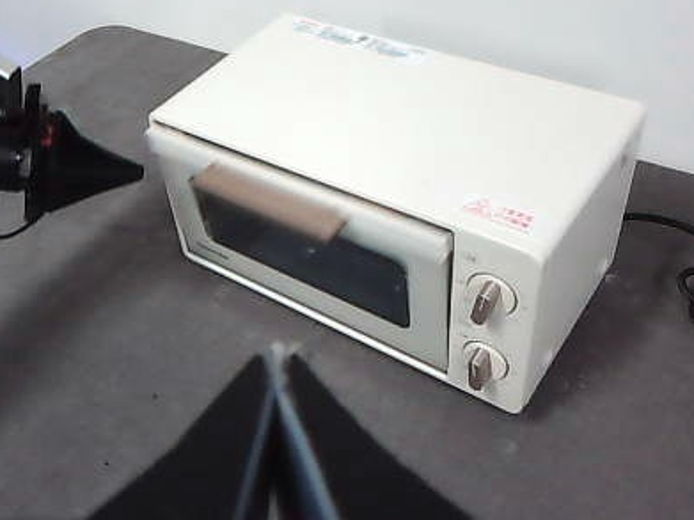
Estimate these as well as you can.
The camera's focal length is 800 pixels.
The surface at 611,34 is how far from the camera? Roughly is fine. Don't use digits.
Eighty-five centimetres
Between the surface at 47,293 and the surface at 638,458, which is further from where the shot was taken?
The surface at 47,293
Can you tell me whether the surface at 389,181 or the surface at 57,375 is closer to the camera?
The surface at 389,181
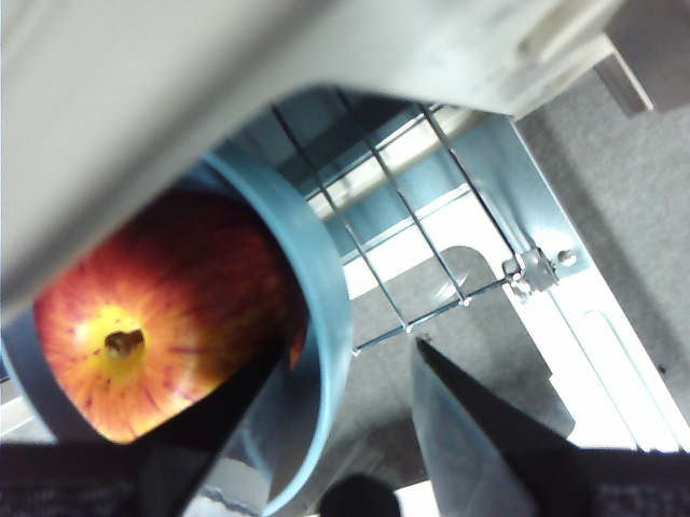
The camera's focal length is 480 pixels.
The surface at 387,241 is how far from the camera? Roughly is fine. Don't use digits.
Twenty-one centimetres
Between the surface at 357,343 and the surface at 561,98, which is further from where the shot was taken?
The surface at 357,343
Can you tell me whether the surface at 303,320 or the surface at 299,247 is closer to the camera?
The surface at 299,247
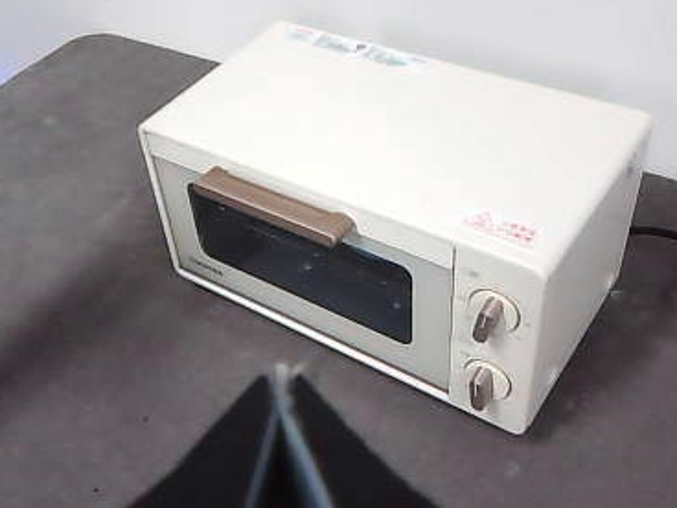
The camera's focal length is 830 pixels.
The surface at 94,438 is how far from the camera? Roughly is fine. Don't use digits.
Seventy centimetres
Between the surface at 514,91 and the surface at 30,19, which is further from where the shot was taken?
The surface at 30,19
Can you tell me whether the surface at 326,131 or the surface at 212,457 is closer to the camera?
The surface at 212,457
